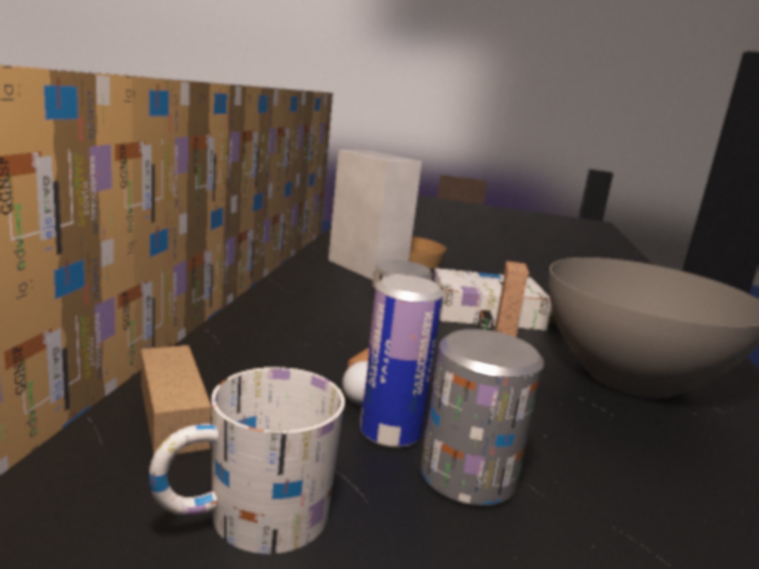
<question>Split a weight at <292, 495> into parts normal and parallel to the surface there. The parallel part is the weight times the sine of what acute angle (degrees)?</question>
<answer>88 deg</answer>
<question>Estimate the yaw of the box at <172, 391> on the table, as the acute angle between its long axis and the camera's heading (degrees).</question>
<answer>27 deg</answer>
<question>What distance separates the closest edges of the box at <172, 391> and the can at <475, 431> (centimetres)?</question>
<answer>16.2 centimeters</answer>
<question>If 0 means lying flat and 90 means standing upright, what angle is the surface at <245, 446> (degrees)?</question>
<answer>88 deg</answer>
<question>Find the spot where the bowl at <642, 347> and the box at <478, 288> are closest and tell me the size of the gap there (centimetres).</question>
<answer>4.4 centimeters</answer>
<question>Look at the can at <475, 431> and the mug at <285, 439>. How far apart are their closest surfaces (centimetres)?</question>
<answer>7.6 centimeters</answer>
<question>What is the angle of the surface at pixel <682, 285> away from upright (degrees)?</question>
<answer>9 deg</answer>
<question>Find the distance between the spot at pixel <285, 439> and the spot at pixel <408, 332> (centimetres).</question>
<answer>14.7 centimeters</answer>
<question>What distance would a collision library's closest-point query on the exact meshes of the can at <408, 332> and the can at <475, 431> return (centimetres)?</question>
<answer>1.6 centimeters</answer>
